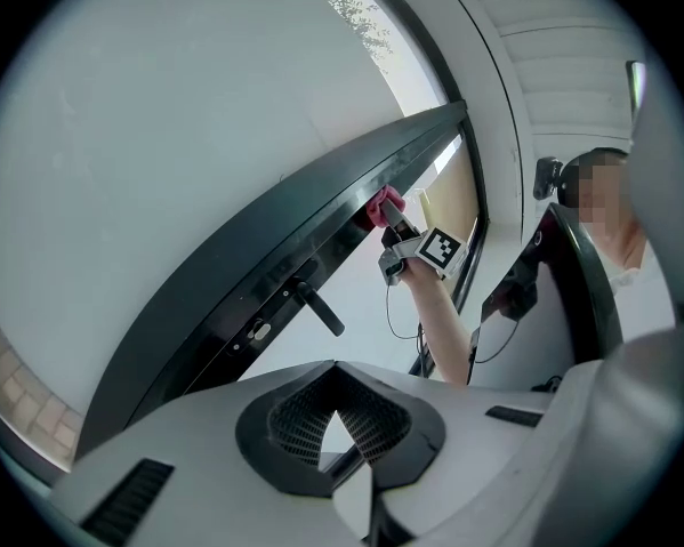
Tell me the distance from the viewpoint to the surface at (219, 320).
about 19.0 centimetres
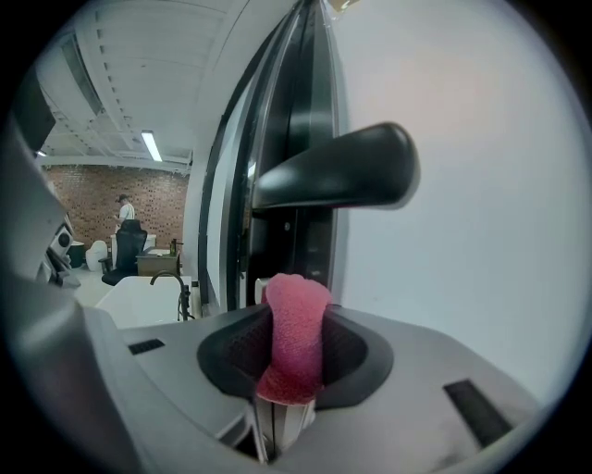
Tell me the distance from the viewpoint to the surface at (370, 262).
about 9.9 centimetres
